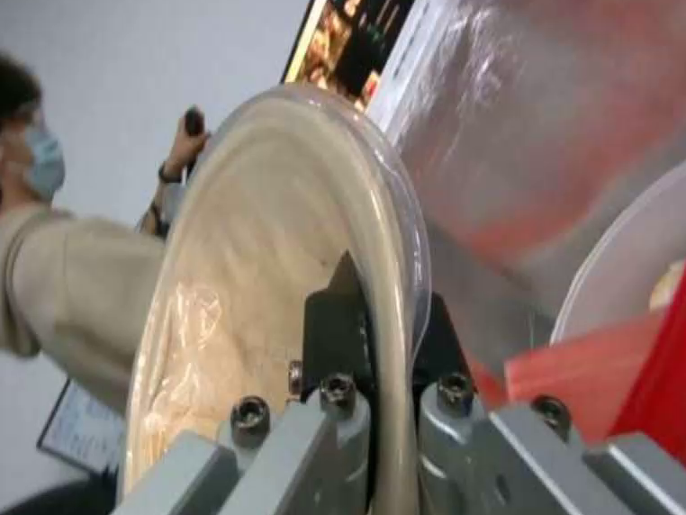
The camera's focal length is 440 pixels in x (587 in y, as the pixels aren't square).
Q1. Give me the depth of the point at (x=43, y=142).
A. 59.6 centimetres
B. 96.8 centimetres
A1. B

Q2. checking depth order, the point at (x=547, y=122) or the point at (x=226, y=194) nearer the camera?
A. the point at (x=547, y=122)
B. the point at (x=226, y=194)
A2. B

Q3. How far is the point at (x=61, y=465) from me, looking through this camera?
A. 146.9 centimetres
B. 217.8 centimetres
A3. B

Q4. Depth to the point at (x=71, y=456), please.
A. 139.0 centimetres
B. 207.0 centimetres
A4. B

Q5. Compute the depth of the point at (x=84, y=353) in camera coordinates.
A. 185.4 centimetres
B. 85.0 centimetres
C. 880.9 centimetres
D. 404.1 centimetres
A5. B

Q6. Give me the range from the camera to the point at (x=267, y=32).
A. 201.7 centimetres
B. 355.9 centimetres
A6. B

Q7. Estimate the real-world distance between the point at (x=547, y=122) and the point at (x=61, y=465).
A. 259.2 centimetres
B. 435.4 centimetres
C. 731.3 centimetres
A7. A

